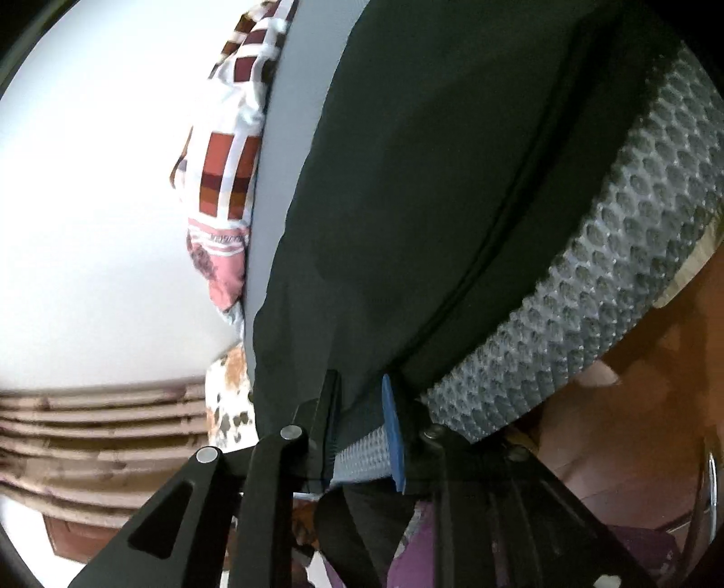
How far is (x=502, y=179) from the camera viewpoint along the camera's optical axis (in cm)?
6.6

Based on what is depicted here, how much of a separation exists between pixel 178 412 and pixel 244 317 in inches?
29.45

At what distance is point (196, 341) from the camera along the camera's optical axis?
1.01 meters

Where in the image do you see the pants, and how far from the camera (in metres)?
(430, 181), 0.090 metres

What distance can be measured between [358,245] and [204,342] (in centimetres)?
112.9

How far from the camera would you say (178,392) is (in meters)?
1.12

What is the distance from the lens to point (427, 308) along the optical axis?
0.328ft

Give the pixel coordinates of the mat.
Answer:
(611,272)

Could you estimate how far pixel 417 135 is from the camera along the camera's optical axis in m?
0.09

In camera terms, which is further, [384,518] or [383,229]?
[384,518]

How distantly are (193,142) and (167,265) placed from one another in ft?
1.50

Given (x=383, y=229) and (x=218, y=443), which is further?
(x=218, y=443)

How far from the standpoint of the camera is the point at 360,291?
0.14 metres

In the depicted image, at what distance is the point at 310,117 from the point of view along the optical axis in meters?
0.21

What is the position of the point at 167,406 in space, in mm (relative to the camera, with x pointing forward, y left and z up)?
(1050, 935, -480)

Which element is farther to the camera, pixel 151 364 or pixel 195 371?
pixel 195 371

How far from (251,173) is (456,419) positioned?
0.51 metres

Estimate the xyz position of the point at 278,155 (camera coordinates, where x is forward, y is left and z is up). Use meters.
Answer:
(0.311, 0.106, 0.195)

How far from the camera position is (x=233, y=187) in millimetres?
440
